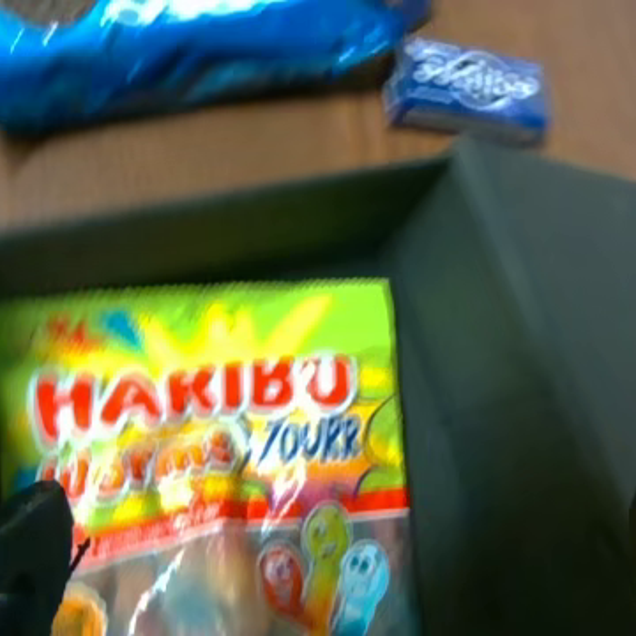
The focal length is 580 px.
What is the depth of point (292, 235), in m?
0.199
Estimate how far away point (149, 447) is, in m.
0.183
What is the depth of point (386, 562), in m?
0.198
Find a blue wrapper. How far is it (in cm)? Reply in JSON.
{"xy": [461, 89], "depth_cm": 26.5}
